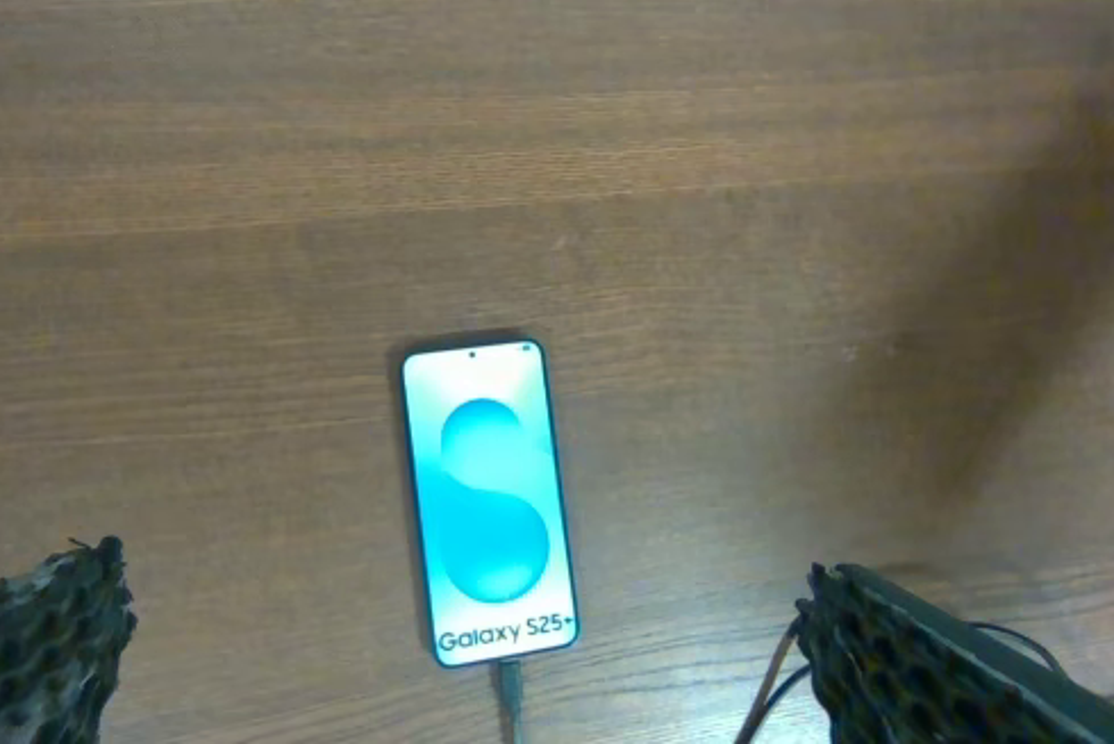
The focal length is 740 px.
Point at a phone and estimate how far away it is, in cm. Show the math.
Location: (474, 387)
Opposite edges: (470, 347), (509, 656)
Apparent span = √((509 - 470)² + (656 - 347)²) = 311 px
Actual span ≈ 15.7 cm
Distance from the camera = focal length · actual span / apparent span = 740 · 15.7 / 311 = 37.4 cm
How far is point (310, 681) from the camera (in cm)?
36.0
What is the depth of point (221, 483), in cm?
36.2
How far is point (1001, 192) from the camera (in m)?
0.461
